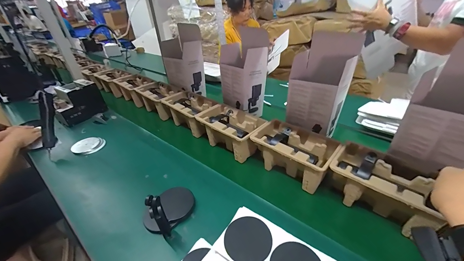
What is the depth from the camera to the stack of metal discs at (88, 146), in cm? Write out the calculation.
Edges: (71, 151), (105, 140)
Real size across the view ≈ 14.0 cm
Size in pixels = sqrt((105 - 71)^2 + (151 - 140)^2) = 36 px
Focal length ≈ 200 px
Depth = focal length * real size / size in pixels = 200 * 14.0 / 36 = 77.8 cm
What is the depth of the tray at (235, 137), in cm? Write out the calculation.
Edges: (196, 119), (253, 142)
Real size across the view ≈ 22.1 cm
Size in pixels = sqrt((253 - 196)^2 + (142 - 119)^2) = 61 px
Depth = focal length * real size / size in pixels = 200 * 22.1 / 61 = 72.5 cm
